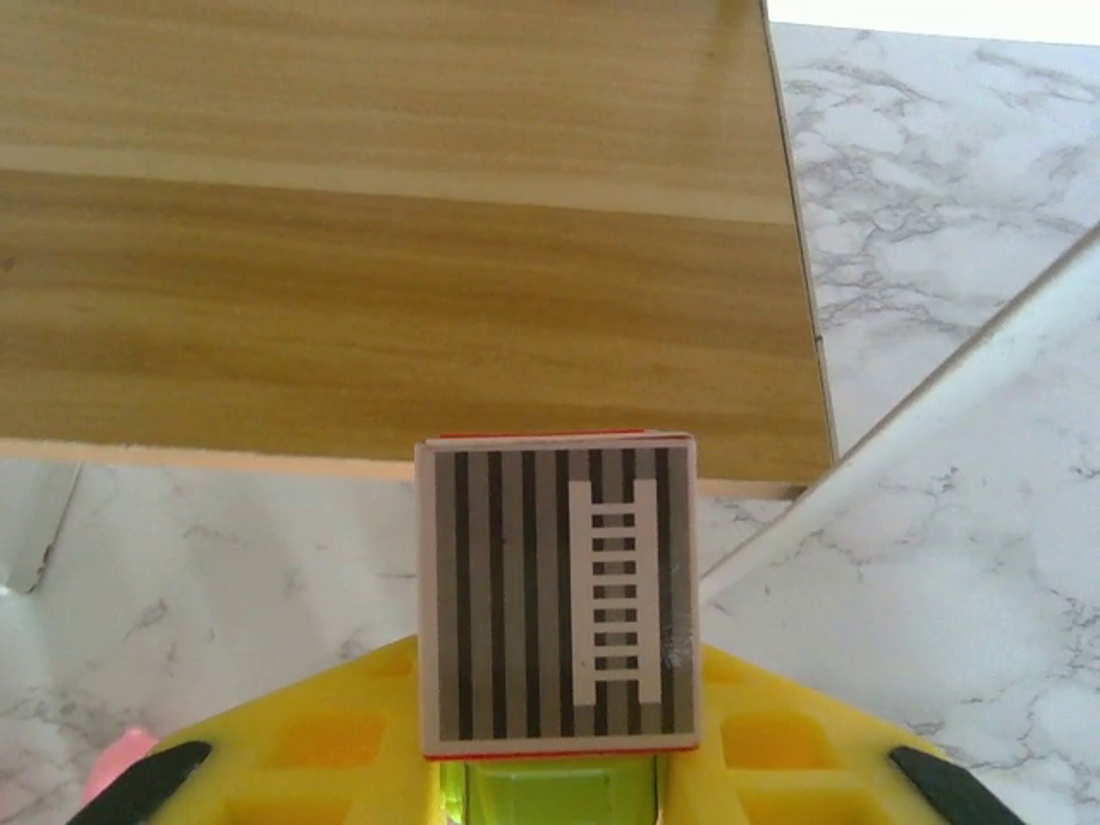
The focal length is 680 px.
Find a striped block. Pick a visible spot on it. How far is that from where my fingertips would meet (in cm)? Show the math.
Where the fingertips would meet: pixel (553, 679), depth ≈ 9.3 cm
Striped block: pixel (559, 605), depth ≈ 6.3 cm
Ahead = object depth − fingertip depth = 6.3 − 9.3 = -3.0 cm
Right of the fingertips ≈ 0.0 cm
Down from the fingertips ≈ -1.8 cm
Straight-line distance = √(ahead² + right² + down²) = √((-3.0)² + 0.0² + (-1.8)²) = 3.5 cm
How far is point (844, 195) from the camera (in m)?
0.415
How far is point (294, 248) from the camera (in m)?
0.176
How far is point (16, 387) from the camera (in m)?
0.154
